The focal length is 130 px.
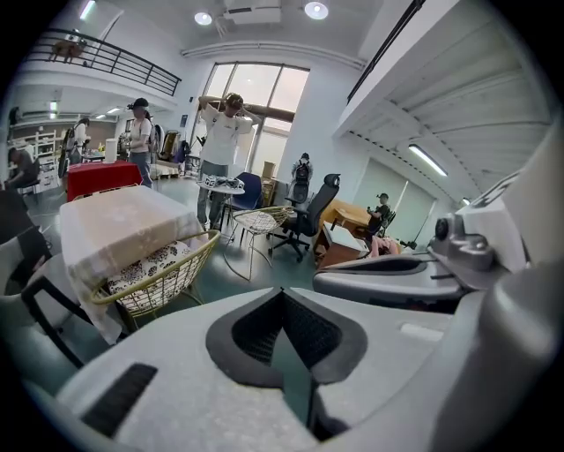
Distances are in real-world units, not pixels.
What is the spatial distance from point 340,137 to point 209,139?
10.860 ft

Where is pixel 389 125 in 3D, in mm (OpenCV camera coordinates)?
(2117, -1904, 1851)

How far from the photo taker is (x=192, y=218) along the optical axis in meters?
0.65

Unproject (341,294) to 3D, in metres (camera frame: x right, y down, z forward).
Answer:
(0.036, 0.044, 0.071)

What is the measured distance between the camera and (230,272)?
1.20m

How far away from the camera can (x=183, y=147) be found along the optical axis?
3543mm

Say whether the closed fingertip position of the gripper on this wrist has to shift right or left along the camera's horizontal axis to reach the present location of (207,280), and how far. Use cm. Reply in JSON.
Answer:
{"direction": "left", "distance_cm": 66.1}

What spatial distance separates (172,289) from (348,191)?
13.484 feet

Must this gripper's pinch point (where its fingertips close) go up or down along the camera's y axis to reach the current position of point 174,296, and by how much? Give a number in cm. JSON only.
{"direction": "down", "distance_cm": 23.1}

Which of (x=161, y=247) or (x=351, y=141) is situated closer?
(x=161, y=247)

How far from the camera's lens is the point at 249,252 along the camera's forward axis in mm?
1554

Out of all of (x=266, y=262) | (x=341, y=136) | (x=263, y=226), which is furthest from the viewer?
(x=341, y=136)

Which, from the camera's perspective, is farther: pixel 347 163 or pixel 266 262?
pixel 347 163

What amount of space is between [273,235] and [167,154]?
15.716 ft

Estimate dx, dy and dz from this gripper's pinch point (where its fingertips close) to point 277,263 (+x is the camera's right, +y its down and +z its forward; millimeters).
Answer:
(-64, 435, 1416)

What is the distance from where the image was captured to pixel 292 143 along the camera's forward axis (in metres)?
3.30

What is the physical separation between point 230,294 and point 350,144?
13.608 feet

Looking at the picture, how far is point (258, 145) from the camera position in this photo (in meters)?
3.68

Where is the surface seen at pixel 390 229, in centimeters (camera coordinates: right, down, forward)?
(370.4, 26.9, 378.5)

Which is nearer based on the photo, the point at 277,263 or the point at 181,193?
the point at 277,263

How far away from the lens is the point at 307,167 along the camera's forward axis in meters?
2.78

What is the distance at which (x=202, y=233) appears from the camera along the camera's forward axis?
0.64 m

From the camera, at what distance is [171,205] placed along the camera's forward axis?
619mm

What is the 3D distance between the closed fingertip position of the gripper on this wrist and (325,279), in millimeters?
38

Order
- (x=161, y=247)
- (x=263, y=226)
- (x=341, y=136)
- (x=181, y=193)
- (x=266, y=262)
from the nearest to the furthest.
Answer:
(x=161, y=247) < (x=263, y=226) < (x=266, y=262) < (x=181, y=193) < (x=341, y=136)

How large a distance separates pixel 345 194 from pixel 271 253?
3042mm

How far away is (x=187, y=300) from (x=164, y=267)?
0.51m
